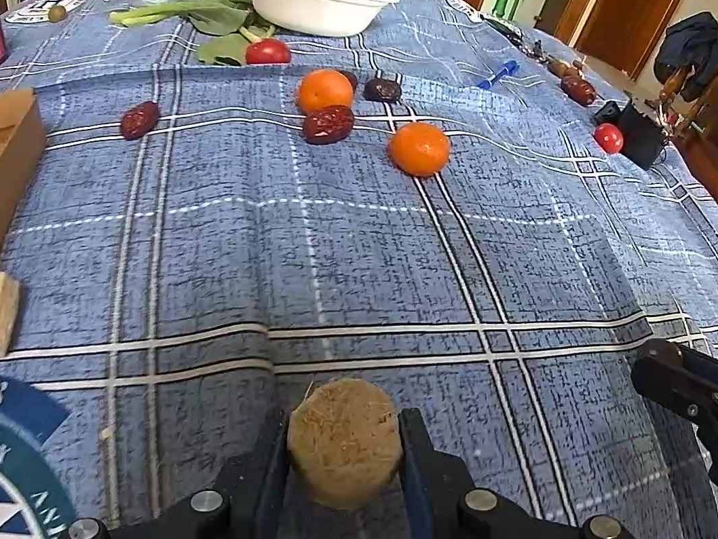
### Not the length, the width: how wide is the tan round chunk near x=343, y=431? (in mm) Digits only.
29

### Which is the closer of the two, the red date near x=328, y=125 or the tan round chunk near x=343, y=431?
tan round chunk

